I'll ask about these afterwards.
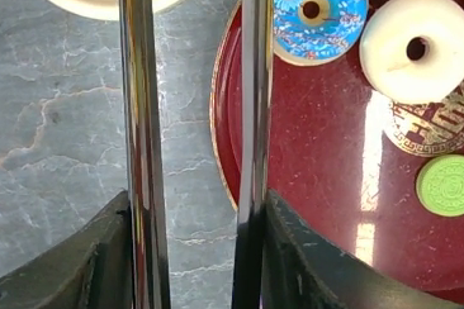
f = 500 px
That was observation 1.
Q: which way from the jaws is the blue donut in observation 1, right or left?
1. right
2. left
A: 1.
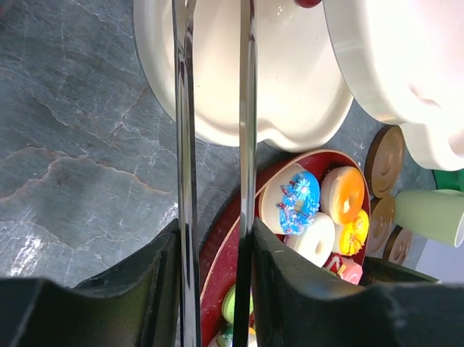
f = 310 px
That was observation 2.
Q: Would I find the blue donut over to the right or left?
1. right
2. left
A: 1.
